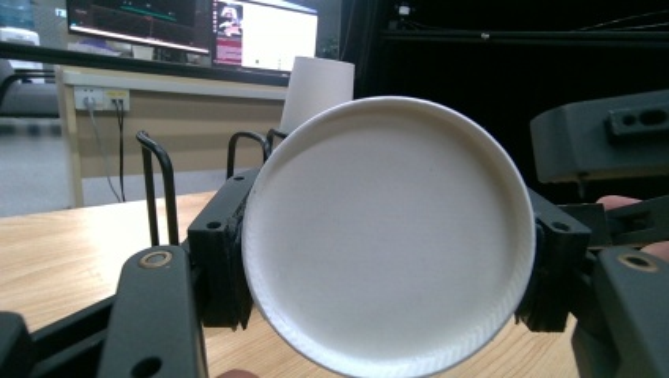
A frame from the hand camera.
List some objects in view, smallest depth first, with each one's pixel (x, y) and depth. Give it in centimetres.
1. power outlet: [97, 98], 123.7 cm
2. computer monitor: [183, 25], 170.9 cm
3. computer monitor: [248, 35], 196.4 cm
4. black chair: [24, 93], 261.0 cm

